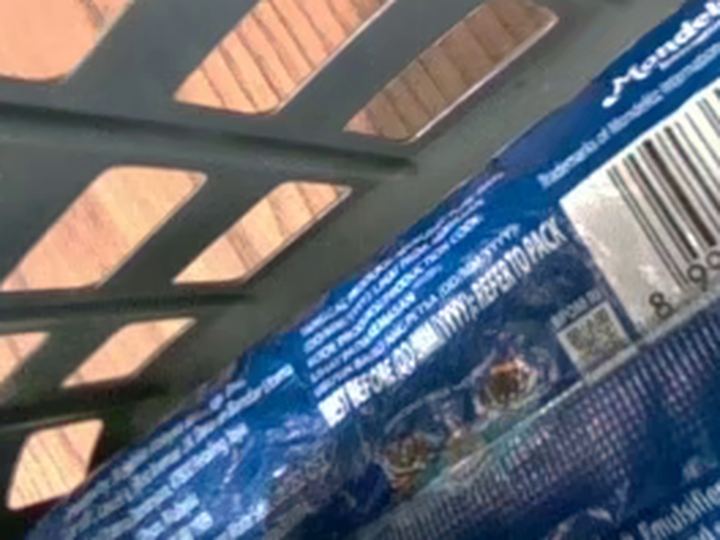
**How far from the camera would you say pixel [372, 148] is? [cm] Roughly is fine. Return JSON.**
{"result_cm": 11}

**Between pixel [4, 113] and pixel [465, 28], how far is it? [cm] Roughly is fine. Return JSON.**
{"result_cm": 4}

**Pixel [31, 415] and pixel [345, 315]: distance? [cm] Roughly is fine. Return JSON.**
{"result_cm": 7}

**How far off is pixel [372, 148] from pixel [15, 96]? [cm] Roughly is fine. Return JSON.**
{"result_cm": 4}

